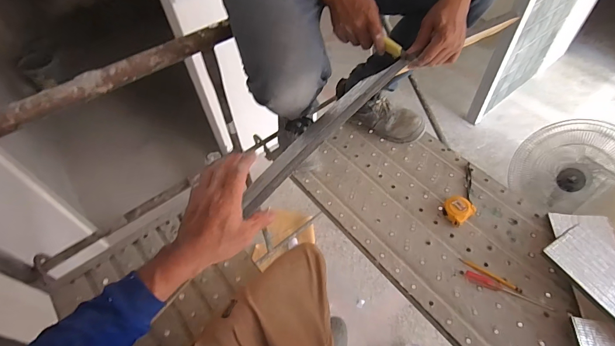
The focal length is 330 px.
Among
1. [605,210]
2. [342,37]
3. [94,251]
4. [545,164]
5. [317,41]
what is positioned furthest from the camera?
[545,164]

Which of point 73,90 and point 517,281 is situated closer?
point 73,90

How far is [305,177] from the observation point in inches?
37.96

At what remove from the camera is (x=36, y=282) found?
0.826 m

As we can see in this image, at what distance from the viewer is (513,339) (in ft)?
2.142

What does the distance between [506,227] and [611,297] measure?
24.0 centimetres

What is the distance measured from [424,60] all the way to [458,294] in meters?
0.510

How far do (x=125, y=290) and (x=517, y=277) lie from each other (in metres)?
0.781

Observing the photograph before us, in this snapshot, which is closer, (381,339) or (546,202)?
(546,202)

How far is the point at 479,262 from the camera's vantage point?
76.4 centimetres

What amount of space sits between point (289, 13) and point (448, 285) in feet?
2.154

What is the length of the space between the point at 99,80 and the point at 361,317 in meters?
1.815

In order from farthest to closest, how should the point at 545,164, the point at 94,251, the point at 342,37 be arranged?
the point at 545,164, the point at 94,251, the point at 342,37

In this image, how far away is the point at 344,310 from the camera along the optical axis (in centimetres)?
200.1

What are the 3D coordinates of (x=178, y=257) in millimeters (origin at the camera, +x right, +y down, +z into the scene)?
(-158, 105, 420)

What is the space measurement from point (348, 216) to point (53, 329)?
630 mm

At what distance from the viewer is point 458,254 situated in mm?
781

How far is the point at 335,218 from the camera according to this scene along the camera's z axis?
0.876m

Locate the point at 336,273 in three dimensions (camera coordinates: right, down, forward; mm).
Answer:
(194, 652, 2115)

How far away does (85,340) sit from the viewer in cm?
36.0

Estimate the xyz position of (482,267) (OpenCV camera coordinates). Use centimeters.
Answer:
(41.3, 22.3, 75.4)

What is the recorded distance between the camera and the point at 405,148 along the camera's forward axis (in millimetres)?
993

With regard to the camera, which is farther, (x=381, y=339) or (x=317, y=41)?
(x=381, y=339)
